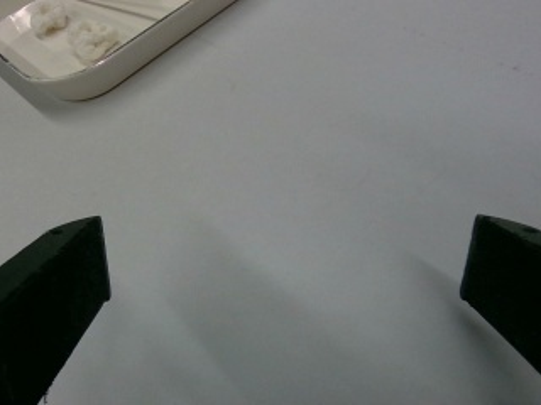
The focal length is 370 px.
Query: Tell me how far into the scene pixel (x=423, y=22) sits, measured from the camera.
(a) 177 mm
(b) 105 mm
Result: (a)
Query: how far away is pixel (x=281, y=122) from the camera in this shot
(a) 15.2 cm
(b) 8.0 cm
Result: (a)
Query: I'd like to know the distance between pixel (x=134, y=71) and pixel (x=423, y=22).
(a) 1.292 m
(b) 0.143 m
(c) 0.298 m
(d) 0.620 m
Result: (b)
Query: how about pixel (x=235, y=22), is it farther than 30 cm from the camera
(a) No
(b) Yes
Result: (a)
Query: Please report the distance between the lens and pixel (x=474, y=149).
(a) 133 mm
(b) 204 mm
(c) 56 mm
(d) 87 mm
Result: (a)
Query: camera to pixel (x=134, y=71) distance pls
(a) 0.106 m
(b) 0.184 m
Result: (b)
